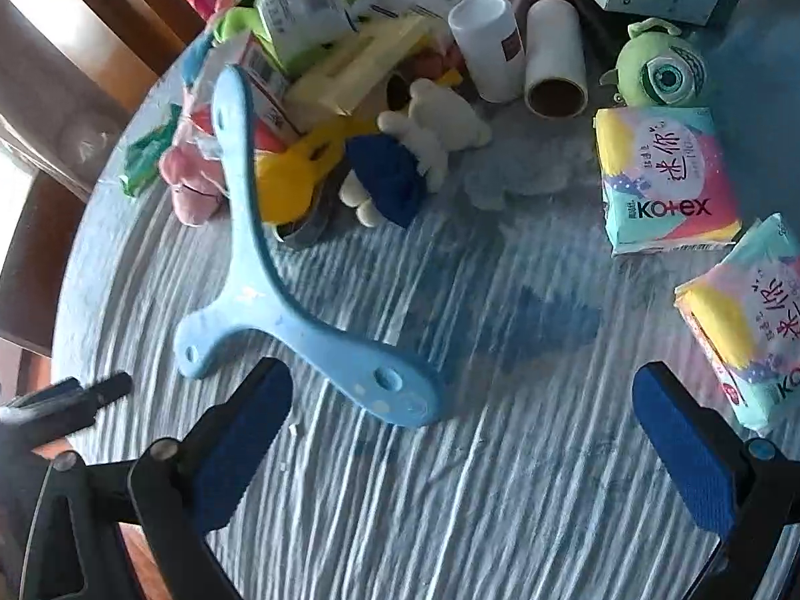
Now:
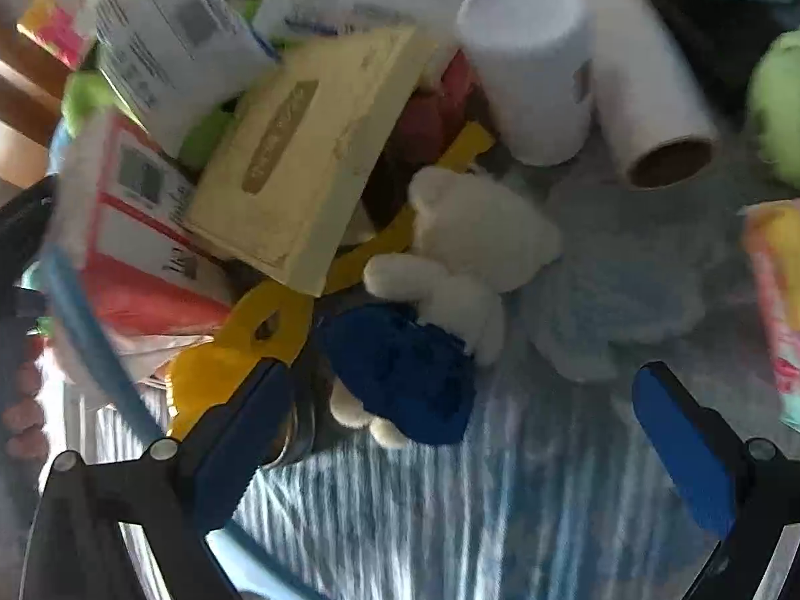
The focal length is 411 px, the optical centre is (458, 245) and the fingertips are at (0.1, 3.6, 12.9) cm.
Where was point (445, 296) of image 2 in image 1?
[414, 135]
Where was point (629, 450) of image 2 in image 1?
[503, 253]
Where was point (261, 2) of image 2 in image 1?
out of view
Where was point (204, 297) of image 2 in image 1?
[283, 140]
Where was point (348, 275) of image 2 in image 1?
[370, 133]
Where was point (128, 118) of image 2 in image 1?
[258, 38]
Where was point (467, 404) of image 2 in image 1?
[415, 202]
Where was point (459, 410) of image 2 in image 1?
[410, 200]
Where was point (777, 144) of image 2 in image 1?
[622, 85]
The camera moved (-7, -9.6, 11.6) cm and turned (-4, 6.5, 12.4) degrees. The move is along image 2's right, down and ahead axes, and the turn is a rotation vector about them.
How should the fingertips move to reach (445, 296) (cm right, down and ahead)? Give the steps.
Match in image 1: (414, 135)
Lens distortion: small
Corrected for the turn = (414, 135) rotated by (4, -6.5, -12.4) degrees = (338, 119)
Parallax in y = 119 - 296 = -177 px
Pixels from centre = 119 - 245 = -126 px
Depth = (focal length * move down - pixels from centre * move ahead) / parallax = (411 * (-9.6) - (-126) * 11.6) / (-177) = (-3945.6 - (-1461.6)) / (-177) = -2484 / (-177) = 14.0 cm
Right of the camera = (x - centre x) * depth / focal length = (445 - 458) * 14.0 / 411 = -0.4 cm
Down from the camera = (y - centre y) * depth / focal length = (296 - 245) * 14.0 / 411 = 1.7 cm
Offset = (right, down, depth) - fingertips = (-0.4, 1.7, 14.0) - (0.1, 3.6, 12.9) = (-0.5, -1.9, 1.1) cm
If I closed now, would that point be between the fingertips? no
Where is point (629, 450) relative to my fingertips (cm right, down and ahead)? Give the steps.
Match in image 1: (503, 253)
Lens distortion: too large to triangulate
Depth ~ 13.6 cm
Right of the camera ~ 6.7 cm
Down from the camera ~ 8.0 cm
Offset = (right, down, depth) - fingertips = (6.7, 8.0, 13.6) - (0.1, 3.6, 12.9) = (6.6, 4.4, 0.7) cm
If I closed now, would that point be between the fingertips? no
